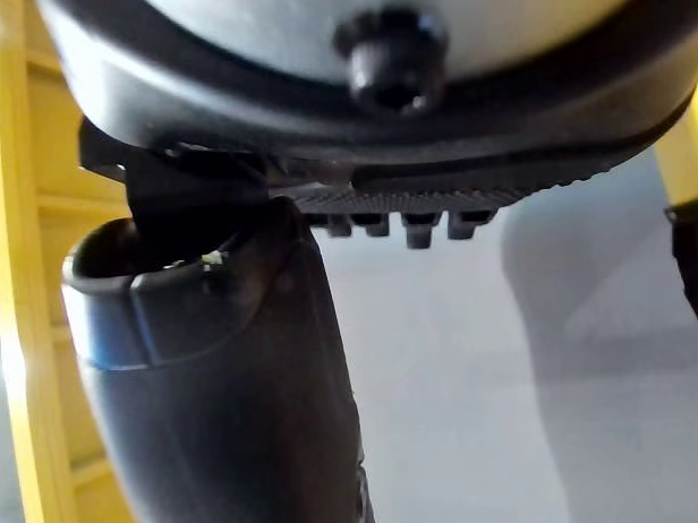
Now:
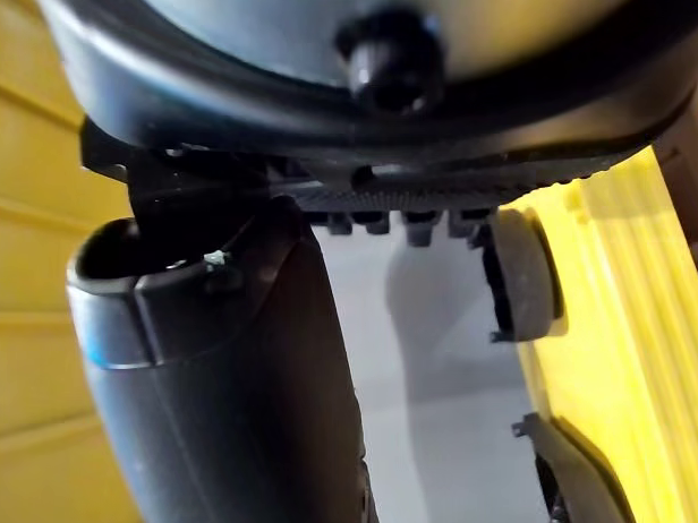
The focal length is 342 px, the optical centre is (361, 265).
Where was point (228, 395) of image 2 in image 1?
on the gripper
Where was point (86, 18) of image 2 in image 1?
moved
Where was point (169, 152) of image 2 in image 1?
on the gripper
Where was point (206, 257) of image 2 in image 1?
on the gripper
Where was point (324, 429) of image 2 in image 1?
on the gripper
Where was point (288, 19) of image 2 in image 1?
moved
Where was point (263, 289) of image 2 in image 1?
on the gripper
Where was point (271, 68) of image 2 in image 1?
moved
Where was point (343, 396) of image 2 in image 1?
on the gripper
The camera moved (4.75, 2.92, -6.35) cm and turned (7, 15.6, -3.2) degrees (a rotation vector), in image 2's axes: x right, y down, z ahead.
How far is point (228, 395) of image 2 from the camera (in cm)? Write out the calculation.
In image 1: it moves with the camera, so can't triangulate
Depth by eye ≈ 5.6 cm
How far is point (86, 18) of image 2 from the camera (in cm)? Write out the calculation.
In image 1: it moved, so can't triangulate
Depth by eye ≈ 4.9 cm
